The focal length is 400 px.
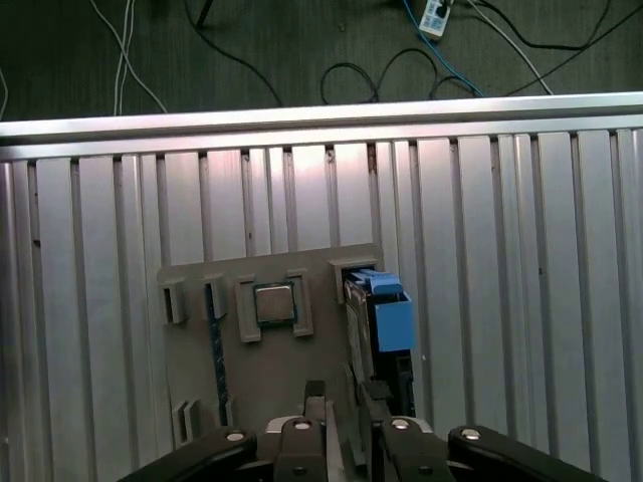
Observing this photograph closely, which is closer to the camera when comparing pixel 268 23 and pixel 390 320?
pixel 390 320

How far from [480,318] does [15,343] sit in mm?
439

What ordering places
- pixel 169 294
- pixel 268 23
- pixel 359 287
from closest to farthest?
pixel 359 287 → pixel 169 294 → pixel 268 23

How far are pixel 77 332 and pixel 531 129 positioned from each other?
0.473 m

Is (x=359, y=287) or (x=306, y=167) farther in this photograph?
(x=306, y=167)

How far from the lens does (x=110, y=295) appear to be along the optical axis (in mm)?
370

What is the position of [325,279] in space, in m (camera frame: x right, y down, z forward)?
(0.005, 0.031, 0.366)

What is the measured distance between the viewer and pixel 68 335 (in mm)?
369

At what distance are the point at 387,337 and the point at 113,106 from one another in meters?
1.285

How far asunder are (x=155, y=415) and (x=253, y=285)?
0.156 meters

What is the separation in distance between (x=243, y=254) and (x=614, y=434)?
0.398m

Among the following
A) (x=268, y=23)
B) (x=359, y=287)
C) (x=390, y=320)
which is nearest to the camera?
(x=390, y=320)

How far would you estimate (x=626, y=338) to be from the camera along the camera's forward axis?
385 millimetres

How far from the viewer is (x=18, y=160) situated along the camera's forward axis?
37.0cm

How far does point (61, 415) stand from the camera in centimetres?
36.8

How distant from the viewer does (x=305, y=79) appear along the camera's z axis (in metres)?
1.224

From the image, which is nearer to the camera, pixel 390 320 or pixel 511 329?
pixel 390 320

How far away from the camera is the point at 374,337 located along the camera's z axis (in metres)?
0.221

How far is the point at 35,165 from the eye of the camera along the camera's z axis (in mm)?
376

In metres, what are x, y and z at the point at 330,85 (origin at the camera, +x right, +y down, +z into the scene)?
(0.034, -0.493, 1.227)

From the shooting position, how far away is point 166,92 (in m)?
1.212

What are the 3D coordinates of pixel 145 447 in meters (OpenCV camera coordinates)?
(-0.162, 0.188, 0.368)

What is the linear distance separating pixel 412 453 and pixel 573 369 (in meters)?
0.371
